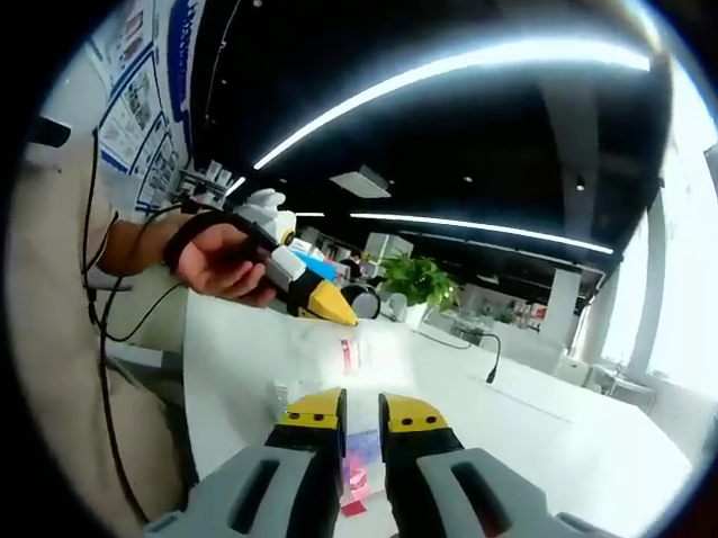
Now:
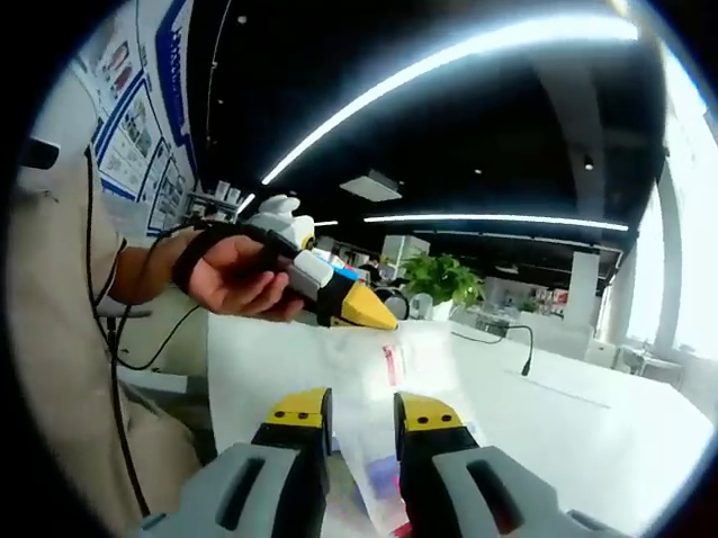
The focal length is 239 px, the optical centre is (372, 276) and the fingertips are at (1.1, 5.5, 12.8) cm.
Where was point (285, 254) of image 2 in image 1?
[264, 247]
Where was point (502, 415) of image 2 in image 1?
[462, 420]
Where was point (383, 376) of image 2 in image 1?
[340, 367]
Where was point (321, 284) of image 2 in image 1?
[293, 277]
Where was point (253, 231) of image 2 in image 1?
[239, 221]
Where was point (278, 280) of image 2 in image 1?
[255, 270]
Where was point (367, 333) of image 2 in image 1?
[329, 327]
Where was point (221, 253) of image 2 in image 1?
[208, 239]
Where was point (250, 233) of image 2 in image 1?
[236, 223]
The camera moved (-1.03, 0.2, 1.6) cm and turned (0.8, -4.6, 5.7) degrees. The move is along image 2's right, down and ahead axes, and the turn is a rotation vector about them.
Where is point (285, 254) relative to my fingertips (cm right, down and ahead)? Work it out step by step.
Same point in image 1: (264, 247)
Lens distortion: small
With the camera's turn undone = (264, 247) rotated by (-0.8, 4.6, -5.7) degrees = (284, 261)
Parallax in y = 261 − 254 = 7 px, too small to triangulate
Depth ≈ 19.9 cm
Right of the camera ≈ -7.7 cm
Down from the camera ≈ -1.9 cm
Offset = (right, down, depth) − fingertips = (-7.7, -1.9, 19.9) − (1.1, 5.5, 12.8) = (-8.8, -7.4, 7.1) cm
Is that point where the fingertips would close? no
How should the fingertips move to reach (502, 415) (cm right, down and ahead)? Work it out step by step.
Same point in image 1: (462, 420)
Lens distortion: too large to triangulate
Depth ≈ 25.6 cm
Right of the camera ≈ 18.1 cm
Down from the camera ≈ 19.5 cm
Offset = (right, down, depth) − fingertips = (18.1, 19.5, 25.6) − (1.1, 5.5, 12.8) = (17.0, 14.0, 12.8) cm
Is that point where the fingertips would close? no
